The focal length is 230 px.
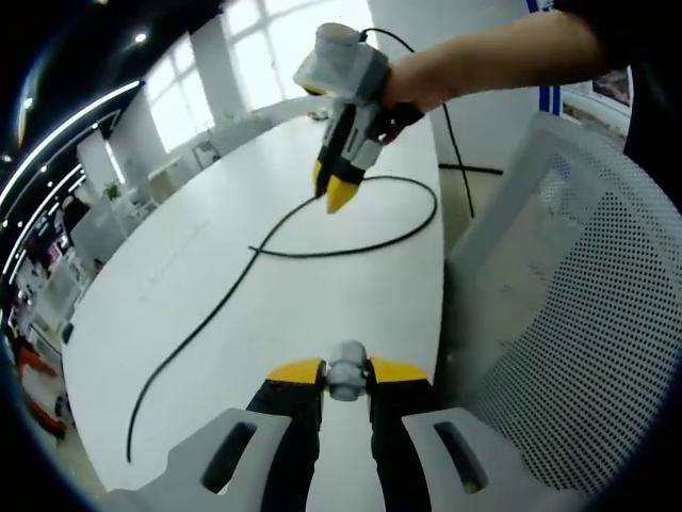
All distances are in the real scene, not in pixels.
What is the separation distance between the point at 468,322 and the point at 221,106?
359.1 cm

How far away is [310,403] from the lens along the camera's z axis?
0.220 feet

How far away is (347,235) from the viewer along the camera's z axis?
1.236ft

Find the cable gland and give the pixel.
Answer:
(348, 361)

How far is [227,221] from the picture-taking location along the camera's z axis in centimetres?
50.4

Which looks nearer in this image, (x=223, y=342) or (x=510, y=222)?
(x=510, y=222)

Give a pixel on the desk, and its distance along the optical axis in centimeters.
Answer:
[320,314], 27.4 centimeters

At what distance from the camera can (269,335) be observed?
262 mm

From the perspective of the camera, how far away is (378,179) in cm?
51.1

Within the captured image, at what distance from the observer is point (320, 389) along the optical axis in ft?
0.273

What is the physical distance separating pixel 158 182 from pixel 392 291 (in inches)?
135.10

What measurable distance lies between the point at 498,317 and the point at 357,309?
0.163 meters

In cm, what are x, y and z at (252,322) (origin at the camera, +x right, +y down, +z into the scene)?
(-12.6, 8.7, 28.0)

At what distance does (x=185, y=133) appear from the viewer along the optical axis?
9.006 ft

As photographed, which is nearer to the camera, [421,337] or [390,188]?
[421,337]

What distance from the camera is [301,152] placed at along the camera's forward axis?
0.807 metres

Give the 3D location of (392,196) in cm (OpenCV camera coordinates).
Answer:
(9.7, -12.6, 44.2)

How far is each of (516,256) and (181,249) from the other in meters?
0.647

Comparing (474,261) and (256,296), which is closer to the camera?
(474,261)
